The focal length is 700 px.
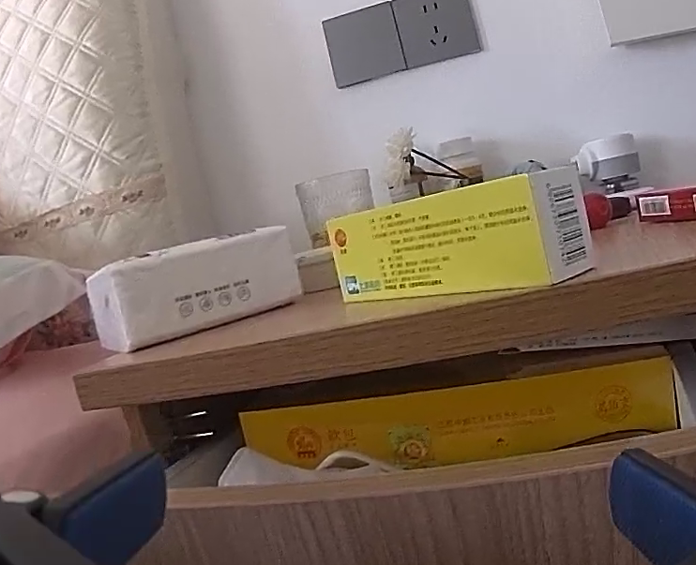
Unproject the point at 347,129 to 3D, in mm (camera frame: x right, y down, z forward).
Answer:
(-1, -174, 784)

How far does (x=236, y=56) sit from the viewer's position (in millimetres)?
811

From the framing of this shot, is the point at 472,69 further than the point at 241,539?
Yes

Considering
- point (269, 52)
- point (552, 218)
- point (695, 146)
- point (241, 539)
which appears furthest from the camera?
point (269, 52)

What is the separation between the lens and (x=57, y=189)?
0.750 metres

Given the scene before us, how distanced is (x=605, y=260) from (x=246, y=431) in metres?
0.244

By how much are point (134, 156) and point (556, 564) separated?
669mm

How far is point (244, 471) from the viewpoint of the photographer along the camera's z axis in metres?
0.386

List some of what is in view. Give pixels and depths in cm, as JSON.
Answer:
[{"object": "large yellow carton", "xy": [461, 413], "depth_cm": 40.2}]

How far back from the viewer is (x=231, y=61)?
814 millimetres

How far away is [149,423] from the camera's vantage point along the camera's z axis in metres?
0.427

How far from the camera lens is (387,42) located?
2.467 feet

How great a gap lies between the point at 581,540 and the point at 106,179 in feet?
2.222

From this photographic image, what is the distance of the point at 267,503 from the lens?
20.2cm

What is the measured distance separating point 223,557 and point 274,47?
0.691 metres

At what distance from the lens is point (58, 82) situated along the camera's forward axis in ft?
2.438

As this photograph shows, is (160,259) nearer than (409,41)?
Yes

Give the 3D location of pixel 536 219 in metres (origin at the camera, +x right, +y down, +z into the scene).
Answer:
(0.082, -0.028, 0.298)
